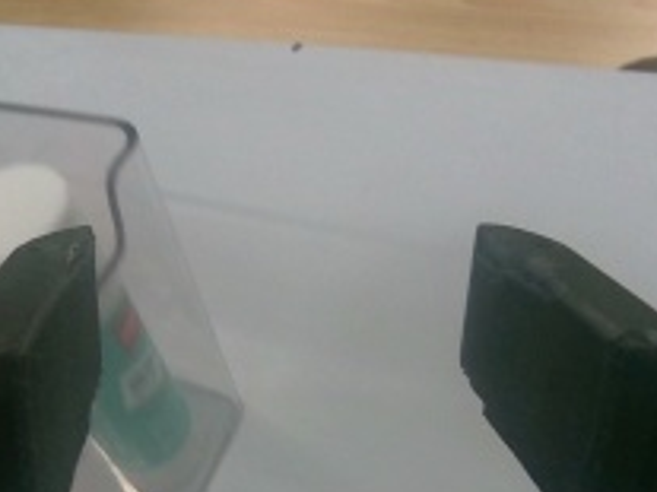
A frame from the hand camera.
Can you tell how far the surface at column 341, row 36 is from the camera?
359 millimeters
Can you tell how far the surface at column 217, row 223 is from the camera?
251 millimeters
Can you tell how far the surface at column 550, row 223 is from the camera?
235 millimeters
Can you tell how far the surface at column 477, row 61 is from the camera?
297 millimeters
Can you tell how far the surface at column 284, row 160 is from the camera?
270 millimeters
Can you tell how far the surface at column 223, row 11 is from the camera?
391 millimeters
